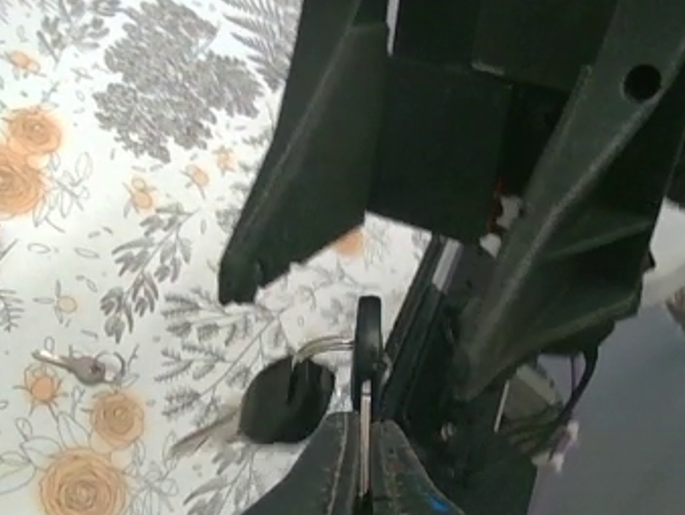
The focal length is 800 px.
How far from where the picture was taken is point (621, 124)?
0.177 meters

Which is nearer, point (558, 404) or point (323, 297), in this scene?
point (323, 297)

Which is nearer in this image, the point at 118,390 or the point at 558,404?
the point at 118,390

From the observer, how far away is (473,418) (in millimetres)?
521

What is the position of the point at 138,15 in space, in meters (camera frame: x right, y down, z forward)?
(-0.136, -0.161, 0.555)

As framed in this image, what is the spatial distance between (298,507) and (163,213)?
0.395m

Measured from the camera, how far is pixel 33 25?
496 mm

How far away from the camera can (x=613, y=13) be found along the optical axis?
185mm

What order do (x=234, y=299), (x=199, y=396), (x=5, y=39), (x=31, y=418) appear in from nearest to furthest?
(x=234, y=299)
(x=31, y=418)
(x=199, y=396)
(x=5, y=39)

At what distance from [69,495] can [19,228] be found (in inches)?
5.59

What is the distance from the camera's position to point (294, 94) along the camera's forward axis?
207 millimetres

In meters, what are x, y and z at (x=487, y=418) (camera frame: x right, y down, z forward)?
(0.099, 0.110, 0.531)

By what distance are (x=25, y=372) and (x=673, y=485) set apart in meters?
0.510

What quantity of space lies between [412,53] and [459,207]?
0.047m

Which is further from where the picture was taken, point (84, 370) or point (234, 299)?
point (84, 370)

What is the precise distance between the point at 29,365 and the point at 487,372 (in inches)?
10.84

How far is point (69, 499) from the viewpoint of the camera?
35.3 centimetres

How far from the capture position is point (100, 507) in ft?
1.174

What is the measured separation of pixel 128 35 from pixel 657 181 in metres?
0.422

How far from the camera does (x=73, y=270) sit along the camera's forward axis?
419mm

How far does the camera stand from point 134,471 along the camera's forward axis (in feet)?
1.237

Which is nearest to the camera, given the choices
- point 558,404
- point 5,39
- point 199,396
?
point 199,396

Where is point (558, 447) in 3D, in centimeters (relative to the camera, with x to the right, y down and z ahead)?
(15.7, 13.8, 56.3)
